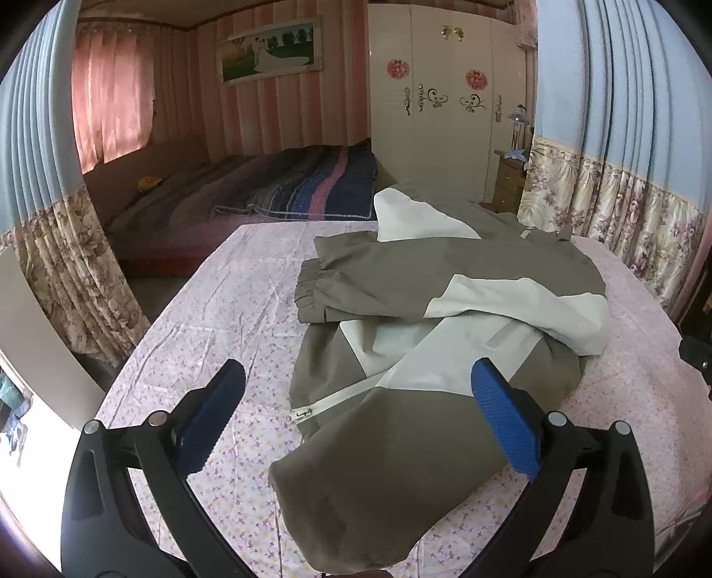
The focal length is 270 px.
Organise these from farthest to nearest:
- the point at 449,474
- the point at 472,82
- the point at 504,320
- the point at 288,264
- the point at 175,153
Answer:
the point at 175,153 → the point at 472,82 → the point at 288,264 → the point at 504,320 → the point at 449,474

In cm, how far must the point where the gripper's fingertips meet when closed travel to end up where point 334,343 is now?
18.0

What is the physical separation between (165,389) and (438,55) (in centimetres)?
288.4

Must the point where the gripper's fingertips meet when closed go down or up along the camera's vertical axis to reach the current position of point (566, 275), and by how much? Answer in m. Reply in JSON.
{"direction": "up", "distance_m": 0.047}

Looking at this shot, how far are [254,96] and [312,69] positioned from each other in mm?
762

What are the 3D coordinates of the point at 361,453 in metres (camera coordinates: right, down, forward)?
(0.002, 0.084, 0.118)

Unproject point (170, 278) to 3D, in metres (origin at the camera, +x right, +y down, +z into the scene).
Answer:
(-1.350, -0.046, 1.666)

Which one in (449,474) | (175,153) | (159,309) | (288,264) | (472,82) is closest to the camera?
(449,474)

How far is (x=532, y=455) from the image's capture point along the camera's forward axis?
0.172 ft

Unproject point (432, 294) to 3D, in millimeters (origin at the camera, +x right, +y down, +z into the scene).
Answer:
(81, 10, 288)

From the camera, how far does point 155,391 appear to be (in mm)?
259

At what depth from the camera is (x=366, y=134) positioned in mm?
2827

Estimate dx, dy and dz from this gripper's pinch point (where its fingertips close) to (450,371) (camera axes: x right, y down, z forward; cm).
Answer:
(6.3, 2.4, 4.1)

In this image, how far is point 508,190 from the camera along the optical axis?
176.2cm

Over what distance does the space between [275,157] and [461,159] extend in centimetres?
185.7

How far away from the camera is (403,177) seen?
2.544 metres

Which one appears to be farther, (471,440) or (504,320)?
(504,320)

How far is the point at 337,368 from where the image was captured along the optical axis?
28.1 cm

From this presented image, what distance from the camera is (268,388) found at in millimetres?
280

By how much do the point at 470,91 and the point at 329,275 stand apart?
8.732ft

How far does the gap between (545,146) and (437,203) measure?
40.3 cm

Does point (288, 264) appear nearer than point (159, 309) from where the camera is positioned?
Yes

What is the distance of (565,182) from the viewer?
0.503 metres

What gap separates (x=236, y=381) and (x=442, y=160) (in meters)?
2.768

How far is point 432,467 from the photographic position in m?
0.111

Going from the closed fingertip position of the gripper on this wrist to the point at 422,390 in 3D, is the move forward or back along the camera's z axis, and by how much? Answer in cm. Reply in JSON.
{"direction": "forward", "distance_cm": 2.9}

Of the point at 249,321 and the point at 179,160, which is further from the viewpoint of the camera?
the point at 179,160
